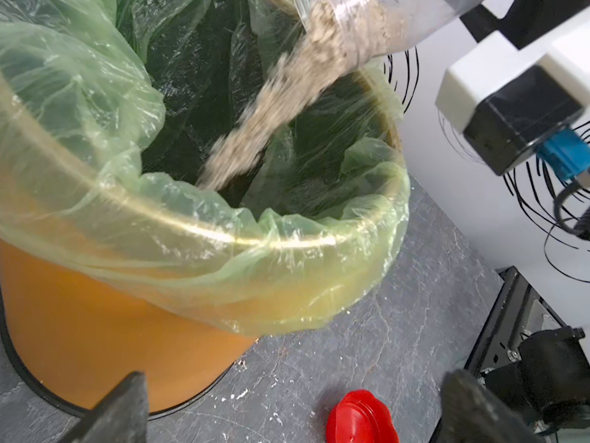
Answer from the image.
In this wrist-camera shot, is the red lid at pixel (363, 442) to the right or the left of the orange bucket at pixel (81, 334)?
right

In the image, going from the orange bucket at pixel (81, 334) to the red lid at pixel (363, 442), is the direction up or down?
down

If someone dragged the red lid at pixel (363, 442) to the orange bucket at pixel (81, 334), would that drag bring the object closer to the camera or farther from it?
closer

